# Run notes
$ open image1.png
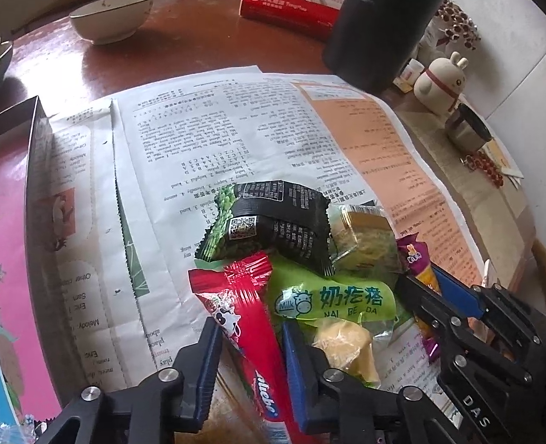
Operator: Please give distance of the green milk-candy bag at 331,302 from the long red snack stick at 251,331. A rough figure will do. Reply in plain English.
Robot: 5 cm or so.
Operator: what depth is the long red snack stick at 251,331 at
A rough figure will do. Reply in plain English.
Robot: I'd say 10 cm.
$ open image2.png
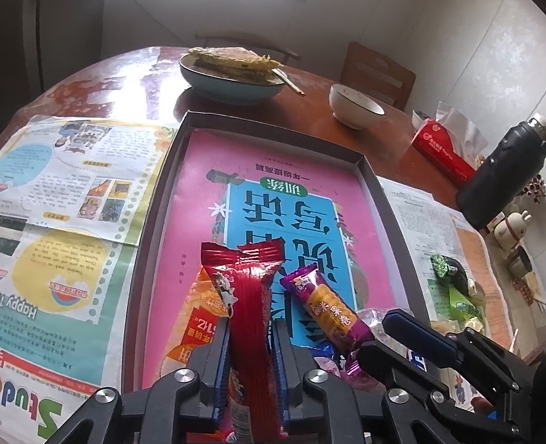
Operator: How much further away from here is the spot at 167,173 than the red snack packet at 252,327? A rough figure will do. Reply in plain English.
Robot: Roughly 11 cm.
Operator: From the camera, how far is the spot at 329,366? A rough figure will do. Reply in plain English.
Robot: Maybe 14 cm.
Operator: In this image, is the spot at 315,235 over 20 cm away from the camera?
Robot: Yes.
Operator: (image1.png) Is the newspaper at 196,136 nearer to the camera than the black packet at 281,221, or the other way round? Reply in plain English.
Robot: The black packet, I think.
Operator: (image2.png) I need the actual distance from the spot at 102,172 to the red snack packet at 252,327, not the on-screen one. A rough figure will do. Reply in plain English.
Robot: roughly 23 cm
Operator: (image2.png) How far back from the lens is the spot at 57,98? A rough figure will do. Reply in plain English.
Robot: The camera is 30 cm from the spot at 57,98.
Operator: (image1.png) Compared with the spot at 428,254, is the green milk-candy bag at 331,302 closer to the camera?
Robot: Yes.
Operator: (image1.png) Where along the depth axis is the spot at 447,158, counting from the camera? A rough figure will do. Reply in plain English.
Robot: Close to 28 cm.
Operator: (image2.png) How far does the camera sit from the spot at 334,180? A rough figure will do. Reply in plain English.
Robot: Close to 31 cm.
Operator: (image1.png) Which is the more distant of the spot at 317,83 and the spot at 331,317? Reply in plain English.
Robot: The spot at 317,83 is the farther one.
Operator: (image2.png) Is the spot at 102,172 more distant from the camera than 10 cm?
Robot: Yes.
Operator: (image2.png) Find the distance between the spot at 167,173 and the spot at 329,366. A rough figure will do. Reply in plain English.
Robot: My estimate is 19 cm.
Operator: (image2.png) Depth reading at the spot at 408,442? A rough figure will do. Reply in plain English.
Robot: It's about 4 cm away.
